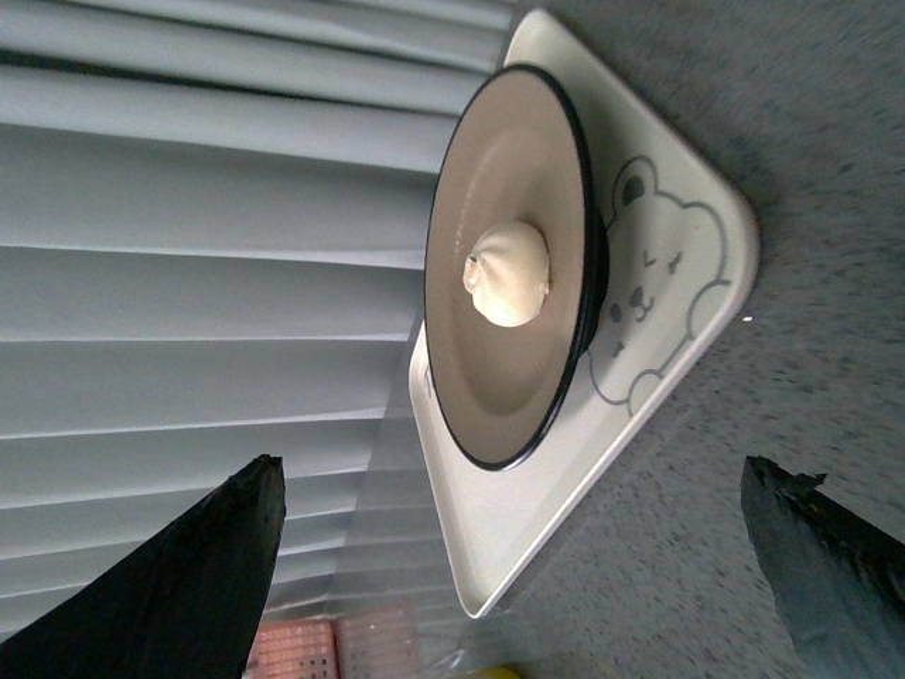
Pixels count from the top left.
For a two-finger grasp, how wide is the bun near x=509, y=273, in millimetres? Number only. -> 48
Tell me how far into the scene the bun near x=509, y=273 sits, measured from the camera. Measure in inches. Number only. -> 12.0
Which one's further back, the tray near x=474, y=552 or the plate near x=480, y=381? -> tray
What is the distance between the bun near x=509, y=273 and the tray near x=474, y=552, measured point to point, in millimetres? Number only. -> 254
